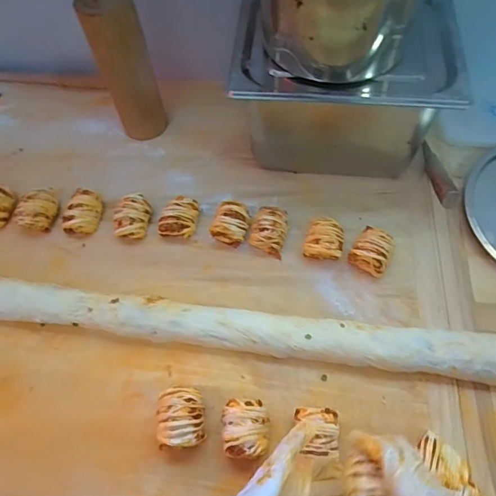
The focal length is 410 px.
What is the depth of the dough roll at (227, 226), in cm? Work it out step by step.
Edge pixels: (240, 202), (223, 243)
Actual size ≈ 6.9 cm
Size in the image = sqrt((240 - 223)^2 + (243 - 202)^2) = 44 px
Distance = focal length * actual size / size in the image = 410 * 6.9 / 44 = 64.3 cm
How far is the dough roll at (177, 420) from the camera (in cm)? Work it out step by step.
Edge pixels: (181, 386), (181, 448)
Actual size ≈ 7.7 cm
Size in the image = 448 - 386 = 62 px
Distance = focal length * actual size / size in the image = 410 * 7.7 / 62 = 50.9 cm
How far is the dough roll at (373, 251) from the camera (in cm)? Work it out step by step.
Edge pixels: (383, 230), (362, 270)
Actual size ≈ 6.9 cm
Size in the image = sqrt((383 - 362)^2 + (270 - 230)^2) = 45 px
Distance = focal length * actual size / size in the image = 410 * 6.9 / 45 = 62.9 cm
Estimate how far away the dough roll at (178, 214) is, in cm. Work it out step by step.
Edge pixels: (183, 196), (183, 238)
Actual size ≈ 6.7 cm
Size in the image = 238 - 196 = 42 px
Distance = focal length * actual size / size in the image = 410 * 6.7 / 42 = 65.4 cm
